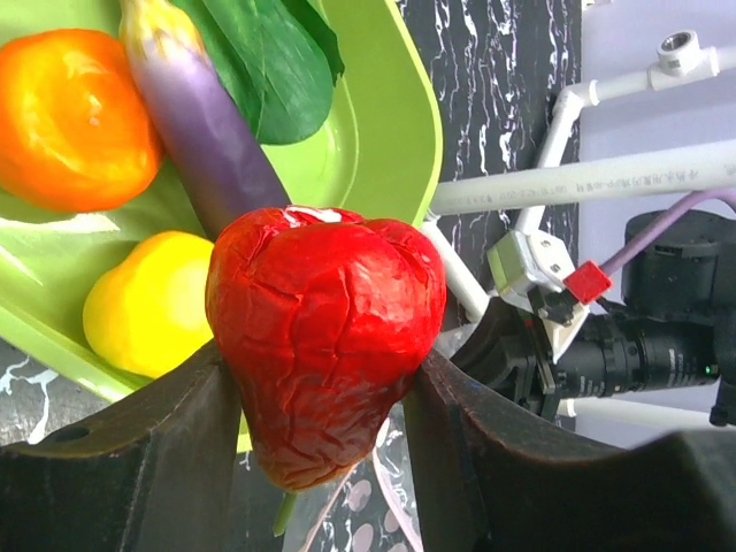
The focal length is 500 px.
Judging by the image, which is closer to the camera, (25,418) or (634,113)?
(25,418)

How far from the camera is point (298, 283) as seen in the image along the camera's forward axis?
0.327 feet

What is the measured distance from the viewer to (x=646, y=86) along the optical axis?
2.098 ft

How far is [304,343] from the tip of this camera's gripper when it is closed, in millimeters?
46

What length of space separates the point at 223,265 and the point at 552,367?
26.4cm

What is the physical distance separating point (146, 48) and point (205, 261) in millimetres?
94

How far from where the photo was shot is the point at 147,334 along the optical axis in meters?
0.21

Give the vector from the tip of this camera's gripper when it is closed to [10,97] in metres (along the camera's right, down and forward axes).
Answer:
(-0.124, -0.088, 0.031)

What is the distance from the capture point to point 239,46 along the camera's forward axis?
0.786 feet

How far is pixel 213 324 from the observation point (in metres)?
0.11

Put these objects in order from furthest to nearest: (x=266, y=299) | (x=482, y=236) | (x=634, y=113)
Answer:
(x=634, y=113) > (x=482, y=236) > (x=266, y=299)

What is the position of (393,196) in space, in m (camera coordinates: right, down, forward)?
(0.017, -0.056, 0.351)

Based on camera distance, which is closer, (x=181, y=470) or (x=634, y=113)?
(x=181, y=470)

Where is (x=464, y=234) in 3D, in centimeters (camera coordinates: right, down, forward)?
(9.9, -4.4, 53.1)

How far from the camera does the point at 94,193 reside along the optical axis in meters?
0.20

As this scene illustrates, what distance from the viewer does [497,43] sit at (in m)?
0.58

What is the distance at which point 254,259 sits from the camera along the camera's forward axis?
105mm

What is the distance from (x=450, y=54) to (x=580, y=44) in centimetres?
37.6

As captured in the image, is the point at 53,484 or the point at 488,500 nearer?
the point at 53,484

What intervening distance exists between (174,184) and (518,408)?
24.9 cm

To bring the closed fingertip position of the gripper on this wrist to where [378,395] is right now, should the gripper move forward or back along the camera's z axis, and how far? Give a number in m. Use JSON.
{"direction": "back", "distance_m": 0.032}

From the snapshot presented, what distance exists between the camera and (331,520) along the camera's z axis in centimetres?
38.7

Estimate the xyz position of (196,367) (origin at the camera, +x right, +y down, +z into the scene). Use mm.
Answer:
(-37, 20, 105)

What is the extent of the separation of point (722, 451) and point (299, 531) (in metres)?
0.38

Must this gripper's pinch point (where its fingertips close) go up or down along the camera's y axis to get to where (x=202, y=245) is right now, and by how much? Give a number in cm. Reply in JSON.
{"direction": "up", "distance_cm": 3.4}

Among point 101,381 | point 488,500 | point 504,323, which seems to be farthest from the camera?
point 504,323

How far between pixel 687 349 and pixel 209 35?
0.34 m
